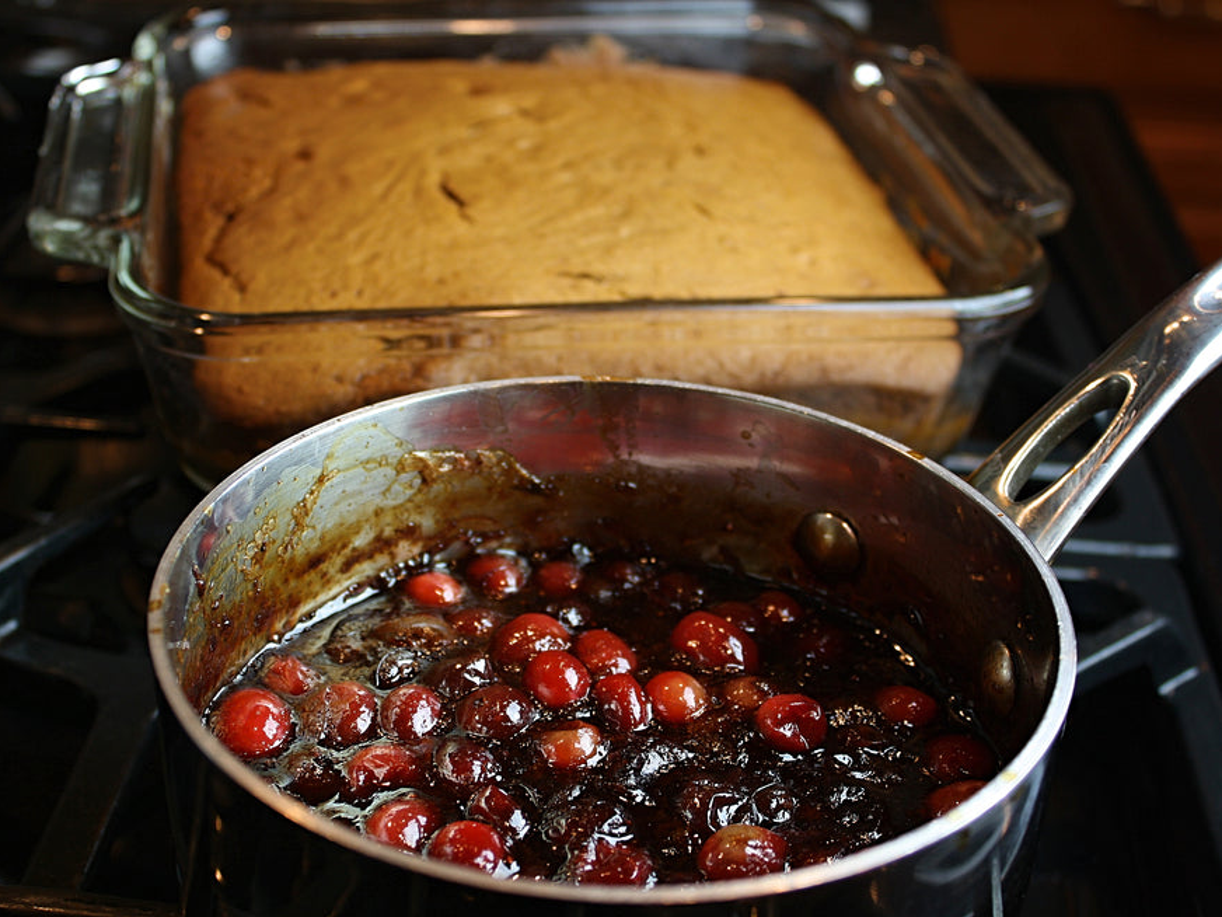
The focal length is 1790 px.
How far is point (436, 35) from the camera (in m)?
0.538
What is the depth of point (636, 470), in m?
0.372
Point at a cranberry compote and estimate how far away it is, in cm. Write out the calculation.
Location: (603, 721)
Opposite edges: (217, 698), (987, 743)
Span in pixels = √((987 − 217)² + (743 − 698)²) = 771 px
True span ≈ 14.0 cm
Distance from the camera = focal length × true span ÷ span in pixels = 1790 × 14.0 ÷ 771 = 32.5 cm
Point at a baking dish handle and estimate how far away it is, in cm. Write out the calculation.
Location: (971, 135)
Opposite edges: (876, 46), (1062, 225)
Span in pixels = √((1062 − 876)² + (225 − 46)²) = 258 px
True span ≈ 6.8 cm
Distance from the camera = focal length × true span ÷ span in pixels = 1790 × 6.8 ÷ 258 = 47.2 cm
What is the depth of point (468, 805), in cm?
30.7
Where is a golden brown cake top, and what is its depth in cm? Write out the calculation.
Location: (523, 187)
Opposite edges: (178, 181), (884, 204)
Span in pixels = √((884 − 178)² + (204 − 181)²) = 706 px
True span ≈ 18.0 cm
Distance from the camera = focal length × true span ÷ span in pixels = 1790 × 18.0 ÷ 706 = 45.6 cm
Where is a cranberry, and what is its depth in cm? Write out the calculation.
Location: (714, 642)
Opposite edges: (673, 626), (757, 661)
Span in pixels = √((757 − 673)² + (661 − 626)²) = 91 px
True span ≈ 1.8 cm
Distance from the camera = focal length × true span ÷ span in pixels = 1790 × 1.8 ÷ 91 = 35.4 cm
